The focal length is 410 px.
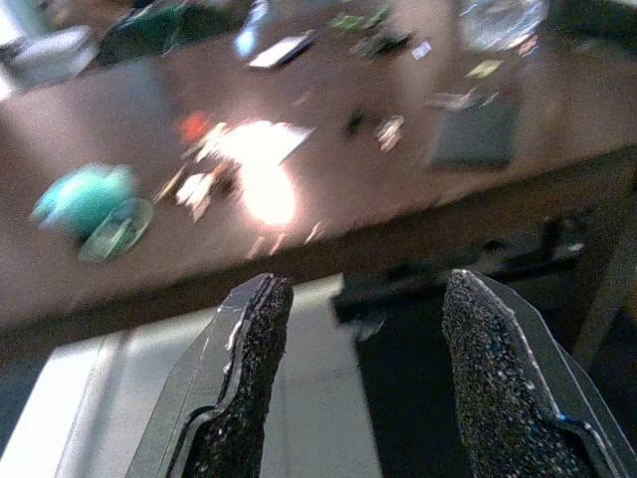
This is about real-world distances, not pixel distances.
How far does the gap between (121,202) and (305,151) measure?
190 millimetres

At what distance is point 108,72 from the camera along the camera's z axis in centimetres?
89.9

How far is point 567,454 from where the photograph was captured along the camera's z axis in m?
0.061

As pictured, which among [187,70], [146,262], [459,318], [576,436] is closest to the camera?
[576,436]

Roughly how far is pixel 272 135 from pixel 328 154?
8.9 centimetres

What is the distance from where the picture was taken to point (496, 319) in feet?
0.273

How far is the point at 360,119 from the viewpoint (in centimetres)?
45.0

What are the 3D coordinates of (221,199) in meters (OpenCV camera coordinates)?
(-0.097, -0.037, 0.386)

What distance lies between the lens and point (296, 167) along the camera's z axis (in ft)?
1.322

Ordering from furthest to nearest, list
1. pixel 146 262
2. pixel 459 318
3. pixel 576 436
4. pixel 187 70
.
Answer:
pixel 187 70 > pixel 146 262 > pixel 459 318 > pixel 576 436

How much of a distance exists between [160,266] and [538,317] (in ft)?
1.016

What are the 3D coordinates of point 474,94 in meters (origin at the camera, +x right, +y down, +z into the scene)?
(0.165, -0.158, 0.438)

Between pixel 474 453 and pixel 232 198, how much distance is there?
0.333 m

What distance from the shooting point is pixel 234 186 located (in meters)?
0.399

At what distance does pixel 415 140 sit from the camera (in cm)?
39.4

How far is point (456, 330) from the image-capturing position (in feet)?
0.326

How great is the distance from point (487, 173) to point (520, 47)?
279 mm

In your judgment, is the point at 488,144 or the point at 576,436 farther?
the point at 488,144

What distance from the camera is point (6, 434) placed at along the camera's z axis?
0.944m

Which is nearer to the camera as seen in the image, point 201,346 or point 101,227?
point 201,346

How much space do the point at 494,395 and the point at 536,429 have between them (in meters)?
0.011

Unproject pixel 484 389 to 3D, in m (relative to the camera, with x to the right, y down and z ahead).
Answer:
(0.032, 0.030, 0.079)

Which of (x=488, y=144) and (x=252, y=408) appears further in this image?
(x=488, y=144)
